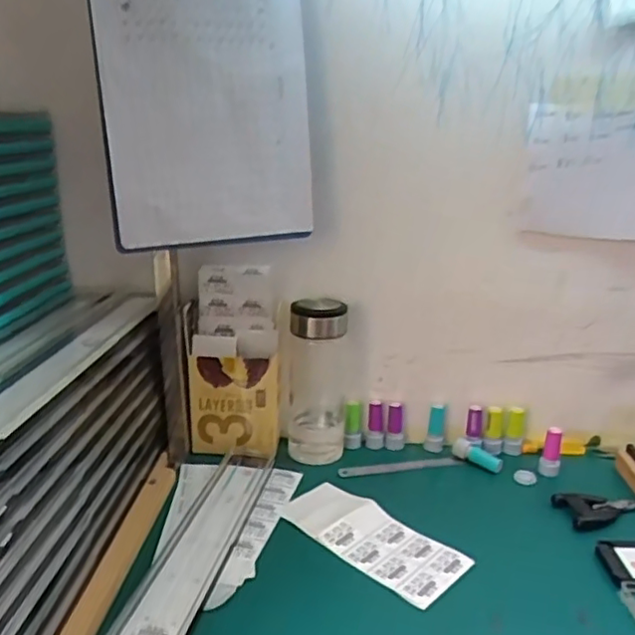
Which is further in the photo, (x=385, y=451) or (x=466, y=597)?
(x=385, y=451)

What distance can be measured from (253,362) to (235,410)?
2.58 inches

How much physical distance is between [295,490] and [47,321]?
0.337 m

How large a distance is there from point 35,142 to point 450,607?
2.116 ft

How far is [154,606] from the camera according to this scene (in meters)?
0.513

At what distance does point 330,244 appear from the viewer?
0.702 meters

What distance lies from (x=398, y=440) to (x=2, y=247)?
1.698ft

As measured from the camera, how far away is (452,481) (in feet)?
2.375

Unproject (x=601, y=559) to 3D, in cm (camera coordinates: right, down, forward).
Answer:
(27.5, 23.4, 59.2)

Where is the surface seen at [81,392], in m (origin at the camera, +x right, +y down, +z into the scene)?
(-0.225, 0.072, 0.584)

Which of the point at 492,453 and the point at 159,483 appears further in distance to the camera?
the point at 492,453

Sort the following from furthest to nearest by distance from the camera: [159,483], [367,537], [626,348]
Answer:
[626,348], [159,483], [367,537]

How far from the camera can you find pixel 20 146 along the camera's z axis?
2.173 feet

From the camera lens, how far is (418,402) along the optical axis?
790 mm

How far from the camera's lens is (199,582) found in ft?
1.798

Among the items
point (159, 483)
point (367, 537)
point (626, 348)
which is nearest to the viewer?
point (367, 537)

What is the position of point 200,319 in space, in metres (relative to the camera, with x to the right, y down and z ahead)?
(-0.142, 0.003, 0.746)

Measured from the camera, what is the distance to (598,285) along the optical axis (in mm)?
740

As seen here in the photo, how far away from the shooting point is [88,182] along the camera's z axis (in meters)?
0.698

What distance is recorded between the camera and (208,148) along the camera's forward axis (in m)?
0.637

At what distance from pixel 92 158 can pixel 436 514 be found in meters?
0.539

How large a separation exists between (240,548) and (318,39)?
0.532 meters

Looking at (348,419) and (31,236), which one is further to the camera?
(348,419)
